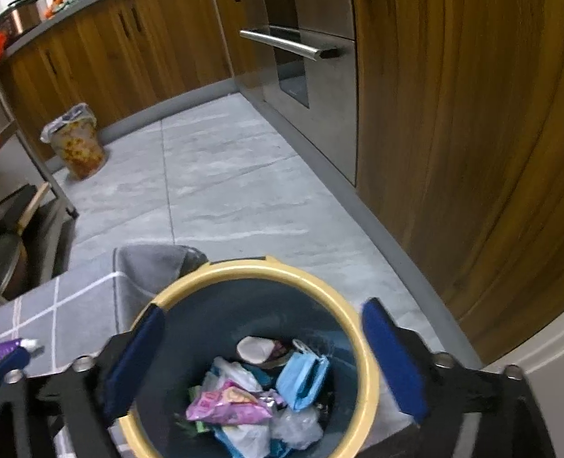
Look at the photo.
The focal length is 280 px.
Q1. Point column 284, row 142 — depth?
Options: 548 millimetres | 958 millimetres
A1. 958 millimetres

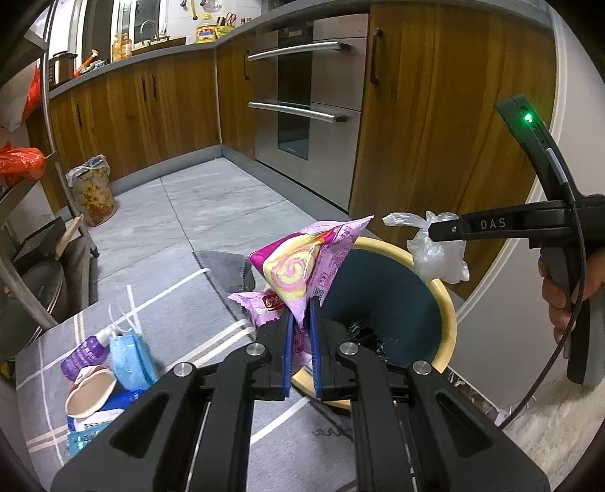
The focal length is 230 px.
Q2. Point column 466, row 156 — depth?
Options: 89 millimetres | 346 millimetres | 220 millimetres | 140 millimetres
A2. 346 millimetres

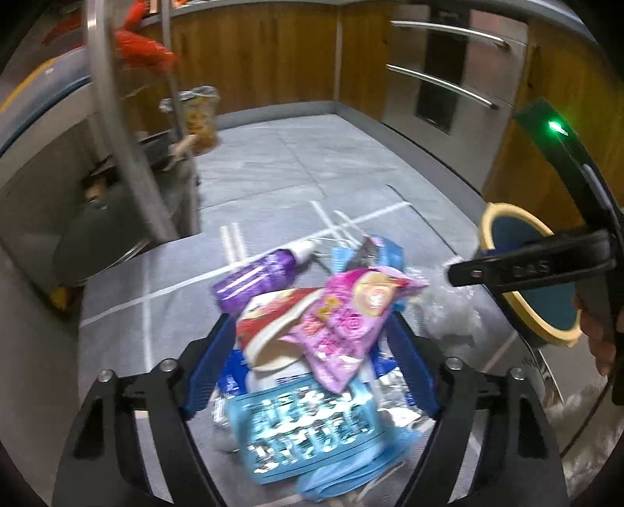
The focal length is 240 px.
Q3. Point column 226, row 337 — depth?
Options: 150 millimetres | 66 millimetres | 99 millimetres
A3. 99 millimetres

